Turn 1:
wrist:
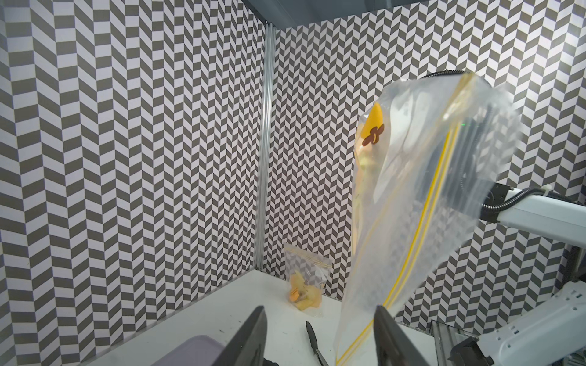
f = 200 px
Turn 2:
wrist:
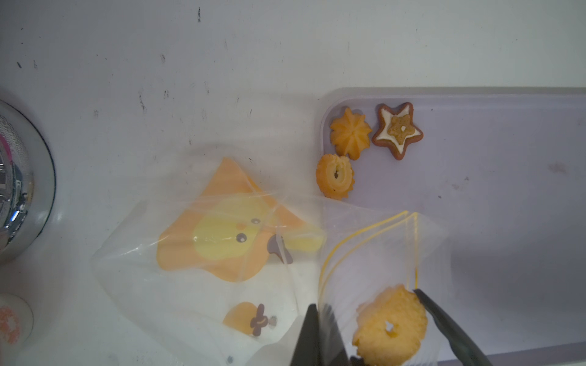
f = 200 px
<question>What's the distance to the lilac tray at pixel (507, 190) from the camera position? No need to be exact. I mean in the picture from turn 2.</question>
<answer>23 cm.</answer>
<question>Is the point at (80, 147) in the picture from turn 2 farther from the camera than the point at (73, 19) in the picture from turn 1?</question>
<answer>No.</answer>
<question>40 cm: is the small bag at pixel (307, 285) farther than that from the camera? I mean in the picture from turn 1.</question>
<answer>Yes.</answer>
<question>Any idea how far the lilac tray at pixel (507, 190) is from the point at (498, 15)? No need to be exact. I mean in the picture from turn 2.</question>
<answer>19 cm.</answer>
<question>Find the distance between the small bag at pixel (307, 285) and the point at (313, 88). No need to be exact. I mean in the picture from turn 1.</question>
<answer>65 cm.</answer>
